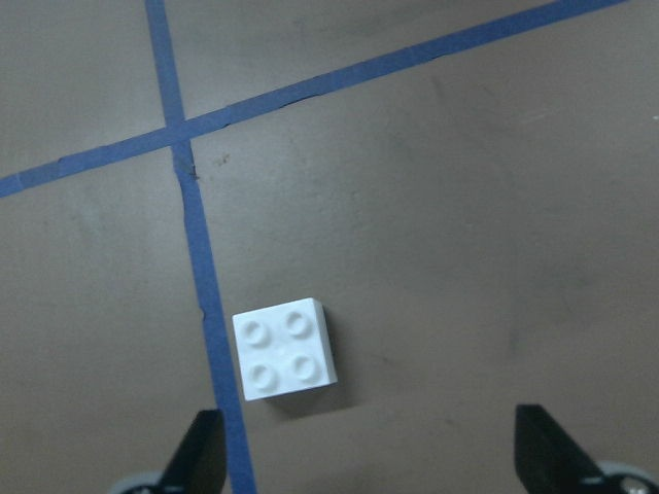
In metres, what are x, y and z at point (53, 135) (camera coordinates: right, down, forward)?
(-0.139, -0.056, 0.237)

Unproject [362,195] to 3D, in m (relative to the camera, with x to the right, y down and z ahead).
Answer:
(0.013, -0.022, 0.203)

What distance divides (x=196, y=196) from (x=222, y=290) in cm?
4.6

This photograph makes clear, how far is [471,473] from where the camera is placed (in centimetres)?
17.3

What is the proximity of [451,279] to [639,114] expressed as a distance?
0.331 ft

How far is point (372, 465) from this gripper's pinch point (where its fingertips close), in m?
0.031

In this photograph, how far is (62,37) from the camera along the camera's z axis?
25.0 centimetres

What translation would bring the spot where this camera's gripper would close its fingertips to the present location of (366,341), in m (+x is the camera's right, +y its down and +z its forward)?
(0.002, -0.020, 0.030)

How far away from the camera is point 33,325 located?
21.6cm

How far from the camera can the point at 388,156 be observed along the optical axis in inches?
8.08

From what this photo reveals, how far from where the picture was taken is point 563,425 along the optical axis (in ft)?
0.562

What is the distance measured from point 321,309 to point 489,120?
105mm

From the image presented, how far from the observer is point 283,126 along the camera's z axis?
8.54 inches

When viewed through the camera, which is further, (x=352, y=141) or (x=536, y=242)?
(x=352, y=141)

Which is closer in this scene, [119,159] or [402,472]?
[402,472]

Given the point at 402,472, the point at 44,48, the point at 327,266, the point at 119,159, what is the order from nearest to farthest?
the point at 402,472 < the point at 327,266 < the point at 119,159 < the point at 44,48

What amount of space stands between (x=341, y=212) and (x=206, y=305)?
0.070m

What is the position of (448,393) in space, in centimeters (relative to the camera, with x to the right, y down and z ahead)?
(4.4, 5.5, 18.0)

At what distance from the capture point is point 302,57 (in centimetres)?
22.3

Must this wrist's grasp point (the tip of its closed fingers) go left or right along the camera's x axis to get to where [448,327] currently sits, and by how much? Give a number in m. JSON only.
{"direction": "right", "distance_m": 0.033}

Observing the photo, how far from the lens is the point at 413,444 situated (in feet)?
0.585

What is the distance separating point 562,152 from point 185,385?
18.1cm

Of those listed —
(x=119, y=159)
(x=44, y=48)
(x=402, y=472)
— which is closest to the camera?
(x=402, y=472)

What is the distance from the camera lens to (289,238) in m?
0.205

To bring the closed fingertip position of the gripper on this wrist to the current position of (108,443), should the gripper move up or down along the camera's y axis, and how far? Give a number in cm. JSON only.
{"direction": "down", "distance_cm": 2.4}

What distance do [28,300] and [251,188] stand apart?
0.115m
